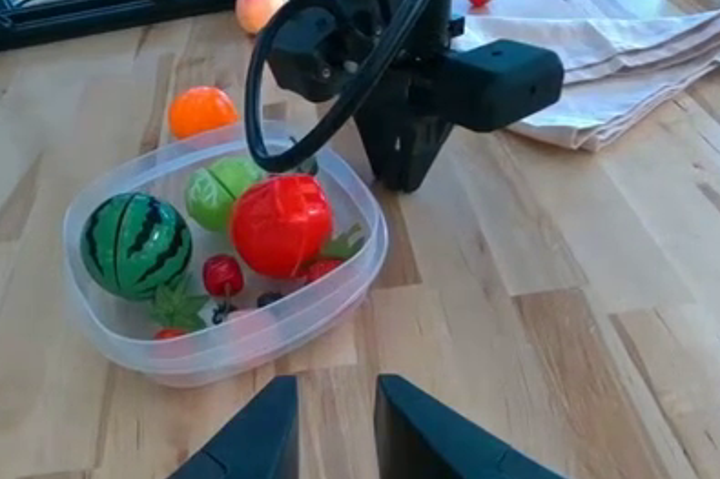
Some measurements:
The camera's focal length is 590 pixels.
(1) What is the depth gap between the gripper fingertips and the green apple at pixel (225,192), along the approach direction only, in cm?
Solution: 24.2 cm
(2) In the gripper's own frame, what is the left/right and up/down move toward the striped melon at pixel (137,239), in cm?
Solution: Left: 8.9 cm, down: 2.1 cm
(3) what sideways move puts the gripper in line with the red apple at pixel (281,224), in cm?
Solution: Left: 1.5 cm
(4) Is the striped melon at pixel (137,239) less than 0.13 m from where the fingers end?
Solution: No
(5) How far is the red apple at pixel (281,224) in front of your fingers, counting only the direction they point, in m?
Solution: 0.202 m
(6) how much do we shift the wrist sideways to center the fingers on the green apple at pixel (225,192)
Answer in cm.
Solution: Left: 4.8 cm
